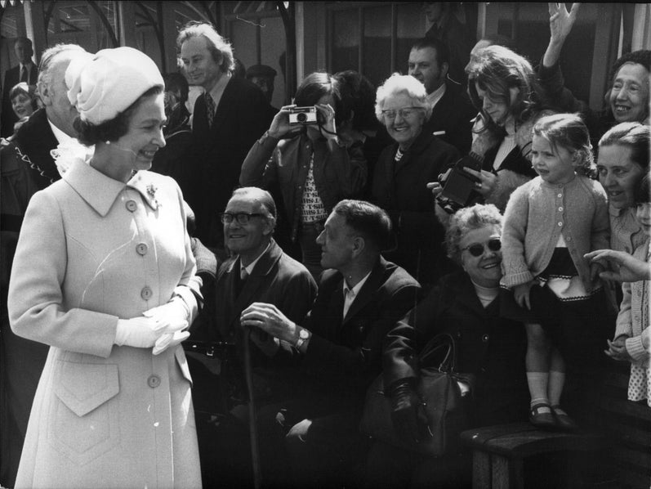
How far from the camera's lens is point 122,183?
10.6 feet

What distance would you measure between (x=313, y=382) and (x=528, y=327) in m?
0.99

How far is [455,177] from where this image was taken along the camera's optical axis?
12.8 feet

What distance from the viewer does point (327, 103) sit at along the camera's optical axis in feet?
13.0

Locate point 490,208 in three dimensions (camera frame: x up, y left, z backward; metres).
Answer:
(0.16, -0.73, -3.86)

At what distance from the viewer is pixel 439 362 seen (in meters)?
3.88

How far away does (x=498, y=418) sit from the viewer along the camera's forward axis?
151 inches

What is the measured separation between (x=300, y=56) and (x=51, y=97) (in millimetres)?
1165

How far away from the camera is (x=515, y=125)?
3.88 metres

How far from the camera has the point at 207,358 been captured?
400 centimetres

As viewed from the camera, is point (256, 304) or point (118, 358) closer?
point (118, 358)

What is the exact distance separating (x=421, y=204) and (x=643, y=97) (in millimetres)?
1050

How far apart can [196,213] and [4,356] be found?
1182 mm

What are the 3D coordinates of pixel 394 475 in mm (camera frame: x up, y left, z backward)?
(-1016, -306, -3844)

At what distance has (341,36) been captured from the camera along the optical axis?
13.1ft

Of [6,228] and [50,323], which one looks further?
[6,228]

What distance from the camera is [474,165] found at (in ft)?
12.8

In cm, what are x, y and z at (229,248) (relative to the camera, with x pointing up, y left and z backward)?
(-2, 44, -402)

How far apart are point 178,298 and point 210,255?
0.67 m

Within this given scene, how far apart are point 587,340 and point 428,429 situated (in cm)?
80

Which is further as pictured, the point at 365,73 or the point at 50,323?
the point at 365,73
